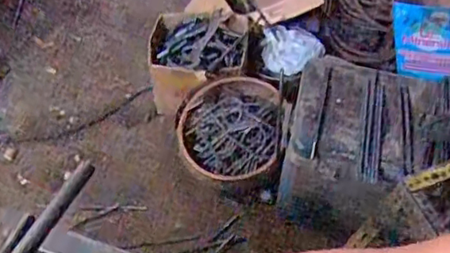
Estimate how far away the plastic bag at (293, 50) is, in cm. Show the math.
Edge pixels: (261, 50), (325, 50)
Physical size ≈ 19.6 cm
Size in pixels = 325 - 261 = 64 px
Focal length ≈ 570 px
Distance = focal length × physical size / size in pixels = 570 × 19.6 / 64 = 174.6 cm
